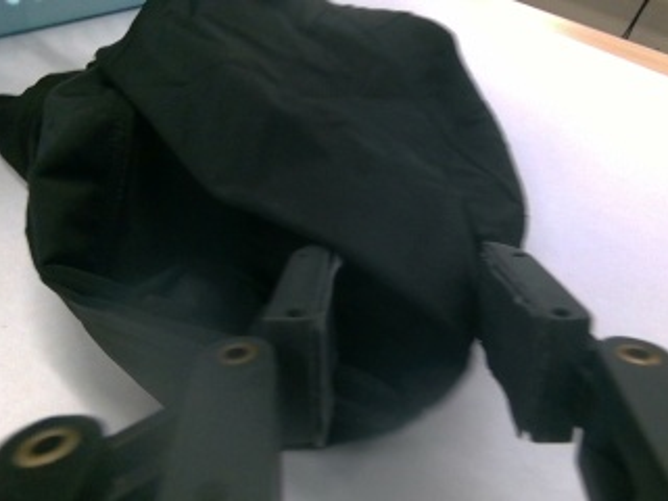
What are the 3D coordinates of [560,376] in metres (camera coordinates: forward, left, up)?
(0.072, -0.037, -0.021)

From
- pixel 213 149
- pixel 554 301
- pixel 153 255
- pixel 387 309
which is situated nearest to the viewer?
pixel 554 301

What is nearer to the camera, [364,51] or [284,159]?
[284,159]

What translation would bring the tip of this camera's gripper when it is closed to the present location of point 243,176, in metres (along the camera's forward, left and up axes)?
(0.012, 0.041, 0.026)

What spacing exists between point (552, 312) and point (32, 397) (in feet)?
0.52

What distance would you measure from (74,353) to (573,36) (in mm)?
450

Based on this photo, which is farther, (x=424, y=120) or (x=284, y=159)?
(x=424, y=120)

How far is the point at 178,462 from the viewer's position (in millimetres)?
53

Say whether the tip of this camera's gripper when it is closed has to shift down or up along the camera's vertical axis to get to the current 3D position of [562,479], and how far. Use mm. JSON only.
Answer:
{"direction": "down", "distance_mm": 63}

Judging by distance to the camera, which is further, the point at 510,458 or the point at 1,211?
the point at 1,211

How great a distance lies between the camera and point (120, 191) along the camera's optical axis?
15.4 centimetres

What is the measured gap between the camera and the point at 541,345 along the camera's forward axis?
7.1 centimetres

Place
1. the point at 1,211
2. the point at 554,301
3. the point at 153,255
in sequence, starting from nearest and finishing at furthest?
the point at 554,301 < the point at 153,255 < the point at 1,211

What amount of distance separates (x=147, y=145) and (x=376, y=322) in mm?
103

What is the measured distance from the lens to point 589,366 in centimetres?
6.9

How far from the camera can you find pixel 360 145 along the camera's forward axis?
0.13 meters

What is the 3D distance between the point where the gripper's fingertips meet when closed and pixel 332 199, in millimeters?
26

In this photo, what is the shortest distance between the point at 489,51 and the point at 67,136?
0.29m

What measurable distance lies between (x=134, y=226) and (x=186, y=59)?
5.9 centimetres

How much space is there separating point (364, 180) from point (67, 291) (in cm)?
8.9

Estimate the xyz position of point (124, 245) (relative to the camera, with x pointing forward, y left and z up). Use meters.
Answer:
(0.159, 0.071, 0.002)

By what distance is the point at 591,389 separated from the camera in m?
0.07

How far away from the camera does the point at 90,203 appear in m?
0.15

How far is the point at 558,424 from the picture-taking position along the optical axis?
0.07 meters

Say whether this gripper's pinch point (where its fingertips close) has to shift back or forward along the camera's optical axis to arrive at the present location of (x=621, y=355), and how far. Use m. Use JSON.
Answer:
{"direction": "back", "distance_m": 0.047}

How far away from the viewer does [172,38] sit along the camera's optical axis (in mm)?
164

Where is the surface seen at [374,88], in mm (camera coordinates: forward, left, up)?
(164, -15, 59)
